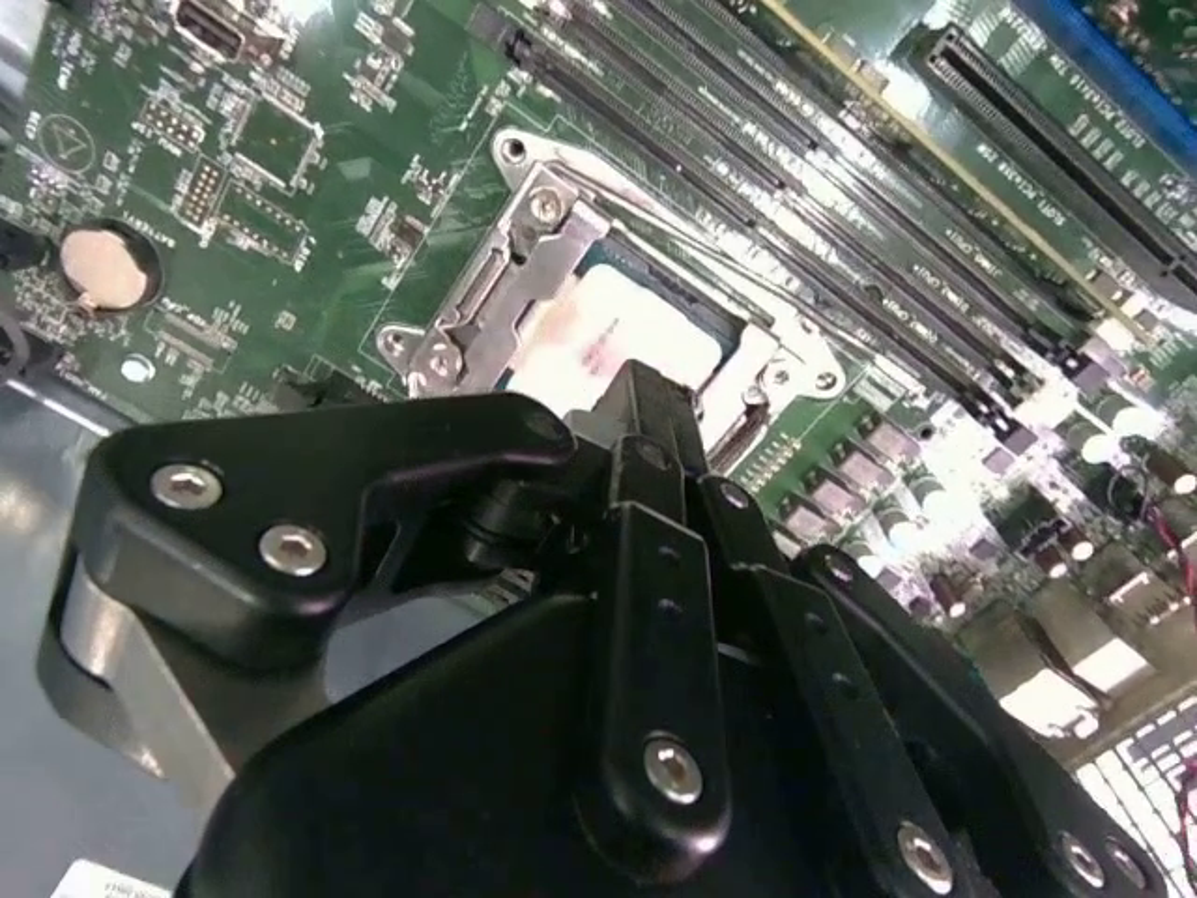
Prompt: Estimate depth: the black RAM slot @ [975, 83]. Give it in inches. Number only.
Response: 6.0

